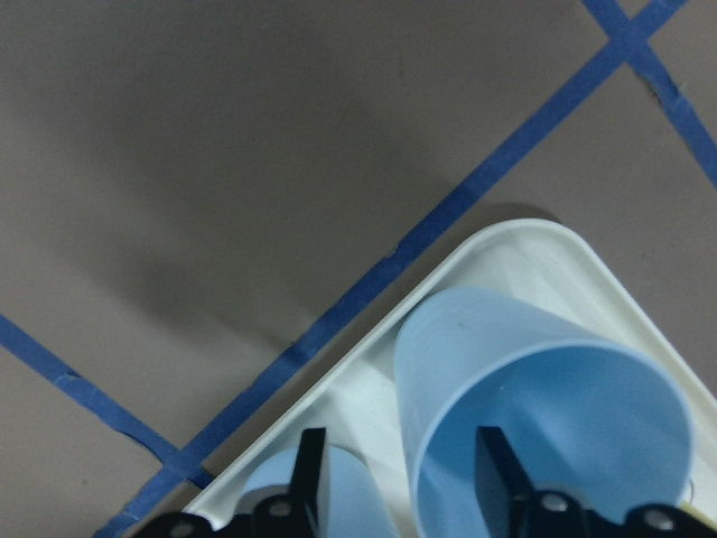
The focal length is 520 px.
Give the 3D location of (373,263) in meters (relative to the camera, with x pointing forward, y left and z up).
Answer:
(0.201, -0.005, 0.003)

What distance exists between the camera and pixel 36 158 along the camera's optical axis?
0.579ft

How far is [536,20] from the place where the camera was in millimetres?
187

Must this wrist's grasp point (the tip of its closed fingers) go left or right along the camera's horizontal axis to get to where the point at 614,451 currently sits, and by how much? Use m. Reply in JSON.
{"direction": "right", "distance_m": 0.065}

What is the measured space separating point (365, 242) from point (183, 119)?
0.08 metres

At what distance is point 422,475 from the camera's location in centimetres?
16.6

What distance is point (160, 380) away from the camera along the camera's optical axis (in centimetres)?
20.1

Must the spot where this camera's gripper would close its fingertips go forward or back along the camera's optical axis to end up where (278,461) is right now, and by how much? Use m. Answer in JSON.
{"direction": "back", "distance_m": 0.025}

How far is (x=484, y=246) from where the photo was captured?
0.658 feet

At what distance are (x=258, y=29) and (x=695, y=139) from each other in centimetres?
17.3

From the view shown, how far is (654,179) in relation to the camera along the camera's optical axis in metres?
0.21

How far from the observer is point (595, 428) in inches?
6.58

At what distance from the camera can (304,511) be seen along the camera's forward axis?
10.9 cm

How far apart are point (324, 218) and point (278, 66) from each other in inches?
2.16

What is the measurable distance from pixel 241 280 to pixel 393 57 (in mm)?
98

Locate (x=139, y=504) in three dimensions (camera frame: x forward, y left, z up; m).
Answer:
(0.213, 0.091, -0.096)

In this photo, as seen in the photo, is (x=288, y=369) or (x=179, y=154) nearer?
(x=179, y=154)

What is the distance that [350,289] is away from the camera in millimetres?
202

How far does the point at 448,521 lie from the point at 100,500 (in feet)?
0.48

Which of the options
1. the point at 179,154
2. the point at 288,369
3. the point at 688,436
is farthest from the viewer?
the point at 288,369

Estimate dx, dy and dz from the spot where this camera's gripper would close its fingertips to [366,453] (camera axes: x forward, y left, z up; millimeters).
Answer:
(58, 10, -19)

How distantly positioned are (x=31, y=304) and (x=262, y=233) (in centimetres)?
8.7

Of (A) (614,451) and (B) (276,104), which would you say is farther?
(B) (276,104)

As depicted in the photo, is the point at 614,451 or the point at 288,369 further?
the point at 288,369

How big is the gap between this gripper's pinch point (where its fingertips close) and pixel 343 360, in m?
0.05

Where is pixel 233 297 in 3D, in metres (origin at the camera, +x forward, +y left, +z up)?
(0.197, 0.049, -0.010)

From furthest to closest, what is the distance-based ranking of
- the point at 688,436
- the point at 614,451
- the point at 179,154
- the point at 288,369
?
the point at 288,369
the point at 179,154
the point at 614,451
the point at 688,436
